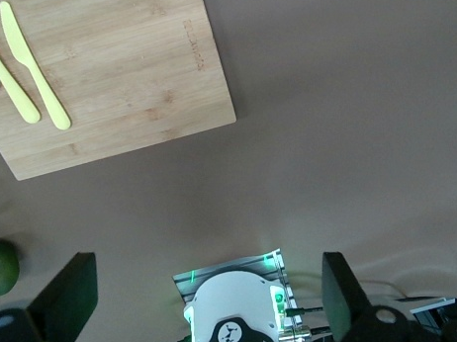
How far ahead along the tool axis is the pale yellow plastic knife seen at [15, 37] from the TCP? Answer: Roughly 31.3 centimeters
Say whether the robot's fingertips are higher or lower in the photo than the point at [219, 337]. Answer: Higher
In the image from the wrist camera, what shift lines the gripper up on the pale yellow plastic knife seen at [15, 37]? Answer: Left 25.9 centimeters and up 13.2 centimeters
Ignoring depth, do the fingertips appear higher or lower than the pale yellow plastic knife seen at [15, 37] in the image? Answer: Lower
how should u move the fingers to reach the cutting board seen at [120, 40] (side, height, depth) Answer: Left 13.4 centimeters, up 12.9 centimeters and forward 32.9 centimeters
